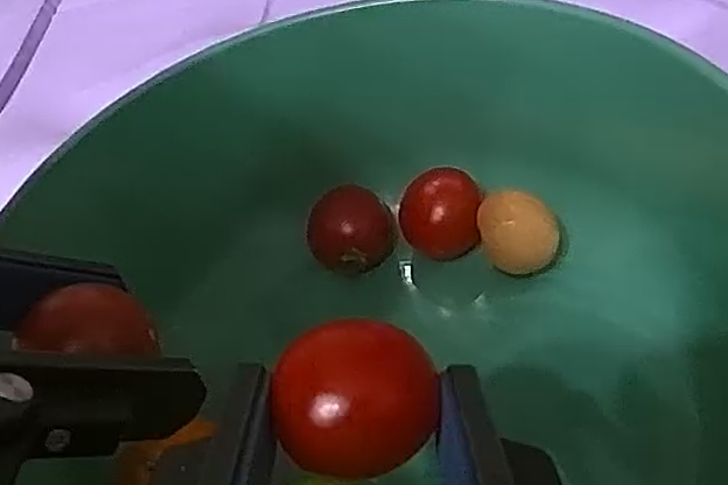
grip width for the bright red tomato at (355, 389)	27 mm
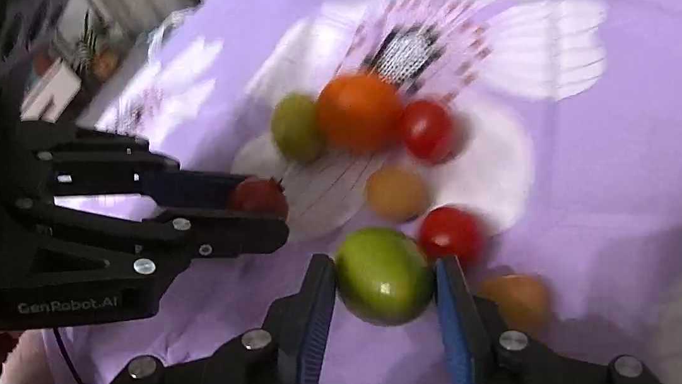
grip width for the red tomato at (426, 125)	27 mm
